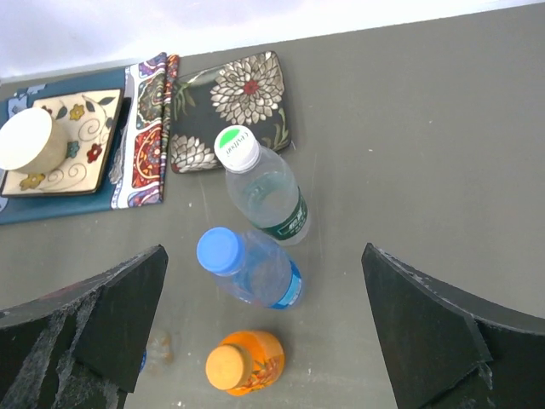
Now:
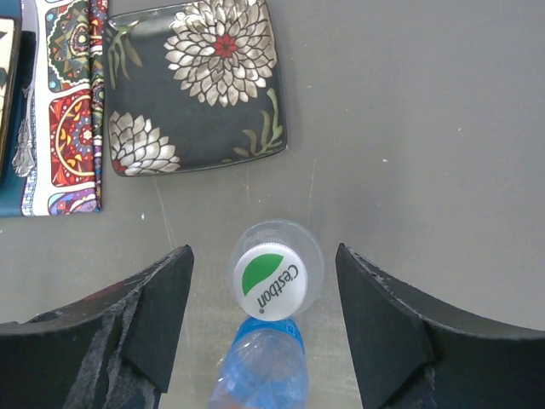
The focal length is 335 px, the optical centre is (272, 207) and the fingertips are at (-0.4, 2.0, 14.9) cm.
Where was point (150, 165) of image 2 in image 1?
[196, 166]
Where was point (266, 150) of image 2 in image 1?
[277, 147]
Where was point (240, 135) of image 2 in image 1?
[260, 142]
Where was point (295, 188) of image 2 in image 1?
[301, 176]
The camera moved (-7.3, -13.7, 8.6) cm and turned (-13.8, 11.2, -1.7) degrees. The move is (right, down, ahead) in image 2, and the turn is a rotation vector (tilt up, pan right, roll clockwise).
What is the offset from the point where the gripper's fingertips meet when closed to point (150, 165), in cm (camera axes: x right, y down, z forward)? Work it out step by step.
In image 1: (196, 166)
Lens distortion: small
Without the rotation = (196, 166) rotated by (13.8, -11.2, 1.7) degrees = (118, 70)
Shift in y = 70 - 165 = -95 px
Pixels from centre = 70 - 207 = -137 px
Depth = (focal length × move down - pixels from centre × move ahead) / shift = (335 × (-13.7) - (-137) × 8.6) / (-95) = (-4589.5 - (-1178.2)) / (-95) = -3411.3 / (-95) = 35.9 cm
Right of the camera = (x - centre x) × depth / focal length = (150 - 272) × 35.9 / 335 = -13.1 cm
Down from the camera = (y - centre y) × depth / focal length = (165 - 207) × 35.9 / 335 = -4.5 cm
Offset = (right, down, depth) - fingertips = (-13.1, -4.5, 35.9) - (-0.4, 2.0, 14.9) = (-12.7, -6.5, 21.0) cm
Between the fingers? no
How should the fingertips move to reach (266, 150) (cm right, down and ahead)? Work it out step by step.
In image 1: (277, 147)
Lens distortion: small
Without the rotation = (277, 147) rotated by (13.8, -11.2, 1.7) degrees = (212, 55)
Shift in y = 55 - 150 = -95 px
Pixels from centre = 55 - 207 = -152 px
Depth = (focal length × move down - pixels from centre × move ahead) / shift = (335 × (-13.7) - (-152) × 8.6) / (-95) = (-4589.5 - (-1307.2)) / (-95) = -3282.3 / (-95) = 34.6 cm
Right of the camera = (x - centre x) × depth / focal length = (266 - 272) × 34.6 / 335 = -0.6 cm
Down from the camera = (y - centre y) × depth / focal length = (150 - 207) × 34.6 / 335 = -5.9 cm
Offset = (right, down, depth) - fingertips = (-0.6, -5.9, 34.6) - (-0.4, 2.0, 14.9) = (-0.2, -7.9, 19.7) cm
Between the fingers? no
